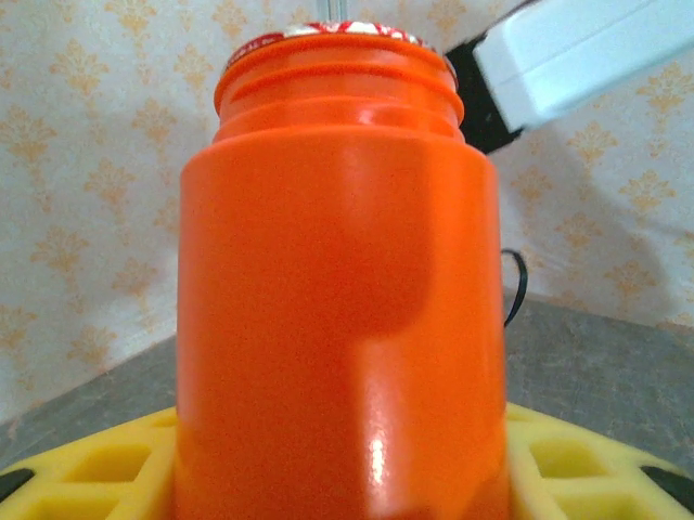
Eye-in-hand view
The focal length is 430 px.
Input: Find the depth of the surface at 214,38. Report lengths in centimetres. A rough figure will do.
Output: 58cm.
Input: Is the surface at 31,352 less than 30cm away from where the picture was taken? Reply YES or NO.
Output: NO.
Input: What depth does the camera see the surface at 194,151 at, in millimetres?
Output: 584mm.
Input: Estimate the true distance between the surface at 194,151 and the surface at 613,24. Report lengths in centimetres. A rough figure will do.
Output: 51cm.
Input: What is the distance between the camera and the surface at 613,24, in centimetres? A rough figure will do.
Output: 19cm.
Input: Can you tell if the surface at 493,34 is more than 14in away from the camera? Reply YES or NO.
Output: NO.
